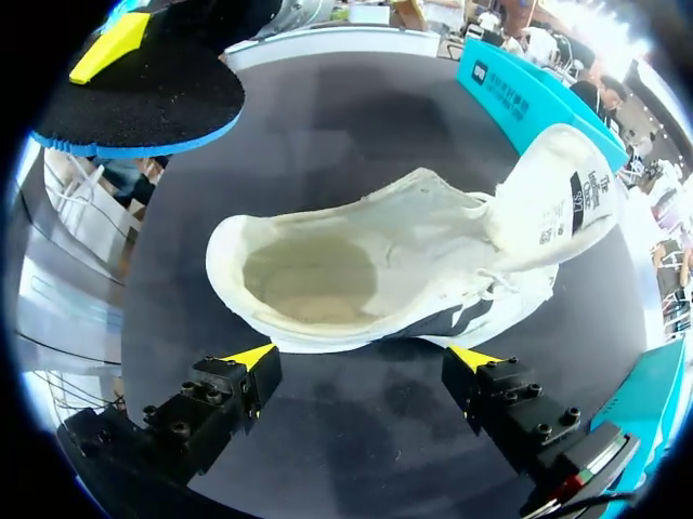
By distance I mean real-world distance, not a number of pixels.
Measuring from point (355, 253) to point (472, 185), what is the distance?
0.20 m

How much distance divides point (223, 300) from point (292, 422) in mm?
139

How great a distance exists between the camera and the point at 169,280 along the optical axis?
20.1cm

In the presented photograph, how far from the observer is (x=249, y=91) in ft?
1.20

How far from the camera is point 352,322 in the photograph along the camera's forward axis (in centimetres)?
16.8

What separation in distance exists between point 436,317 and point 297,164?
244 mm

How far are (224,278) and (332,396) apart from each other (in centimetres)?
13.9

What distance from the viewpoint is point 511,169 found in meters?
0.28

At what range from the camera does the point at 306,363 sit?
0.18 metres

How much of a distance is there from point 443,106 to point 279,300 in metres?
0.43

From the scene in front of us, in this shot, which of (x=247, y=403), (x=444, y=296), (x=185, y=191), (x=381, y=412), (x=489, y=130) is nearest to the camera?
(x=247, y=403)

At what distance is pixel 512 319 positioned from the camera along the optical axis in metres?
0.15

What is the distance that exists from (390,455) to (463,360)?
0.14 m

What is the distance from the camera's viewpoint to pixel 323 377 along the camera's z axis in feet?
0.57

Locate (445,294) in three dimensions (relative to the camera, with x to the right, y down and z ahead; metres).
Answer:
(0.037, 0.013, 0.096)

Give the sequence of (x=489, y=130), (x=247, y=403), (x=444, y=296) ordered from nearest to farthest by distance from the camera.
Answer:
(x=247, y=403) < (x=444, y=296) < (x=489, y=130)

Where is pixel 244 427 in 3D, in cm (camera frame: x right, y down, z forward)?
(-4.5, 6.2, 6.2)

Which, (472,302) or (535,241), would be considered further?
(472,302)

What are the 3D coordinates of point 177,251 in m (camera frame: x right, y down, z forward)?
(-0.230, -0.018, 0.215)

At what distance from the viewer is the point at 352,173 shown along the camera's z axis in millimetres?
257

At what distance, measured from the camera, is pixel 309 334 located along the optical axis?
111 mm

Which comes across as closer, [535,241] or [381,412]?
[535,241]

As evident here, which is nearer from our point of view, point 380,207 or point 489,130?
point 380,207
